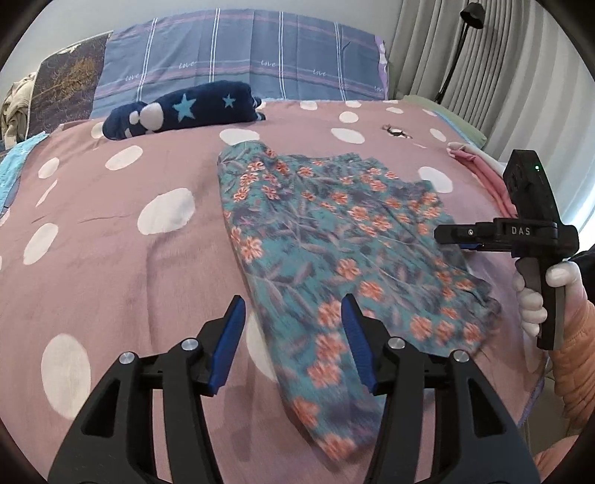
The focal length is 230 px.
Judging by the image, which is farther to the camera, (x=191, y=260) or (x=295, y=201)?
(x=295, y=201)

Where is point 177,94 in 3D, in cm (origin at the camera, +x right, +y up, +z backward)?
(-23.4, 29.3, -34.1)

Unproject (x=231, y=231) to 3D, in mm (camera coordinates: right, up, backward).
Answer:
(-54, 10, -192)

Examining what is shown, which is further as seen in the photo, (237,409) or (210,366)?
(237,409)

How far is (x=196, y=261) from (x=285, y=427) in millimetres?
135

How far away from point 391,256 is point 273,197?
0.126 meters

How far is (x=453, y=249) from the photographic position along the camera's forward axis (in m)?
0.200

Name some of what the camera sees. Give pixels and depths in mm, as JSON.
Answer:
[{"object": "bed", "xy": [123, 268], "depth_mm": 148}]

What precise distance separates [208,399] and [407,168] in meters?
0.399

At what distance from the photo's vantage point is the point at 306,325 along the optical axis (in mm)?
142

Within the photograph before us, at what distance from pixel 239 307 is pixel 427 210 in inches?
9.22

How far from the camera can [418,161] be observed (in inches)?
14.25

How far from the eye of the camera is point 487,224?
15.4cm

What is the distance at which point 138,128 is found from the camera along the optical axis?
35.6 centimetres

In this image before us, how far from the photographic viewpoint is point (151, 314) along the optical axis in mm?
129

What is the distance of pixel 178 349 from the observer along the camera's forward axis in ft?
0.227

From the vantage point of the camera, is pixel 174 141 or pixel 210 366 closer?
pixel 210 366

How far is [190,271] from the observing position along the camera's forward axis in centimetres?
15.9
